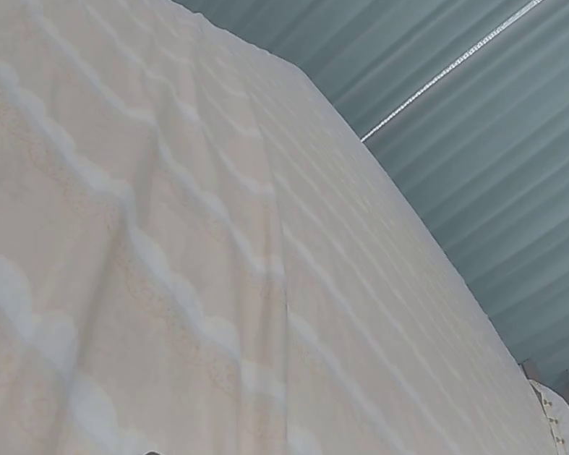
the spot at pixel (160, 149) distance to camera (centimetres): 24
distance camera to the spot at pixel (390, 10) (centimetres): 140
depth at the spot at pixel (390, 432) (centimetres): 25
the spot at pixel (510, 383) z-depth (centimetres): 85
the spot at pixel (552, 161) camera distance (centimetres): 136
